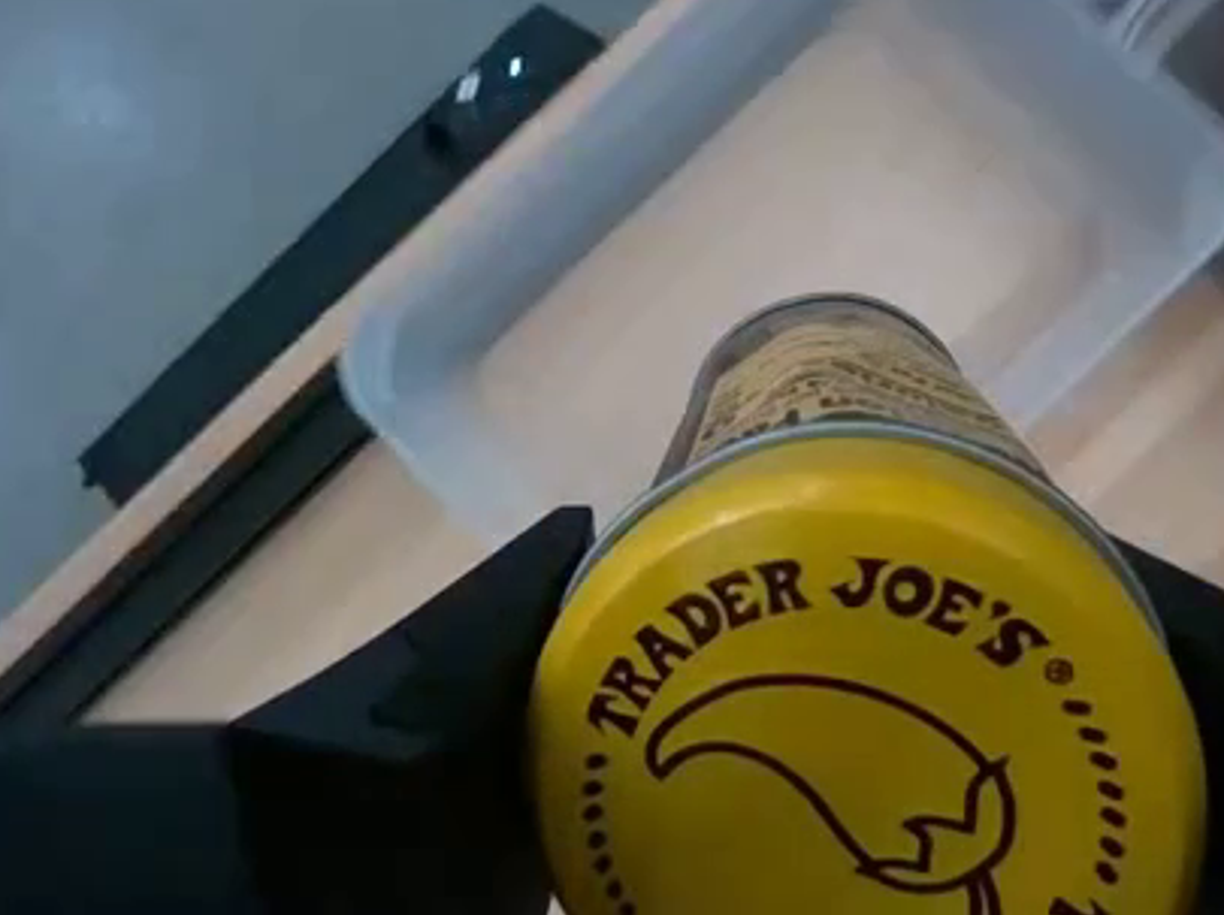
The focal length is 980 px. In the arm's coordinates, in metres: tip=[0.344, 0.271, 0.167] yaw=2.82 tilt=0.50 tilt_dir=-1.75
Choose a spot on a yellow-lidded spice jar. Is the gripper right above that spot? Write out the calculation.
Yellow-lidded spice jar: pixel (853, 608)
Where the gripper would land: (785, 555)
Offset right in the image: about 0.004 m
Offset up in the image: about -0.003 m
Image right, in the arm's axes = (cos(yaw), sin(yaw)) = (cos(2.82), sin(2.82)) = (-0.949, 0.316)
Image up, in the arm's axes = (-sin(yaw), cos(yaw)) = (-0.316, -0.949)
Move = offset right * image right + offset up * image up = 0.004 * (-0.949, 0.316) + (-0.003) * (-0.316, -0.949) = (-0.003, 0.004) m
Target = tip + move = (0.344, 0.271) + (-0.003, 0.004) = (0.341, 0.275) m
Length of the move = sqrt((-0.003)^2 + 0.004^2) = 0.005 m
Lined up (within 0.02 m)? 0.005 < 0.02, so yes
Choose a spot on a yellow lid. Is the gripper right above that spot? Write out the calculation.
Yellow lid: pixel (596, 711)
Where the gripper would land: (785, 555)
Offset right in the image: about -0.014 m
Offset up in the image: about -0.010 m
Image right, in the arm's axes = (cos(yaw), sin(yaw)) = (cos(2.82), sin(2.82)) = (-0.949, 0.316)
Image up, in the arm's axes = (-sin(yaw), cos(yaw)) = (-0.316, -0.949)
Move = offset right * image right + offset up * image up = -0.014 * (-0.949, 0.316) + (-0.010) * (-0.316, -0.949) = (0.016, 0.005) m
Target = tip + move = (0.344, 0.271) + (0.016, 0.005) = (0.360, 0.276) m
Length of the move = sqrt(0.016^2 + 0.005^2) = 0.017 m
Lined up (within 0.02 m)? 0.017 < 0.02, so yes
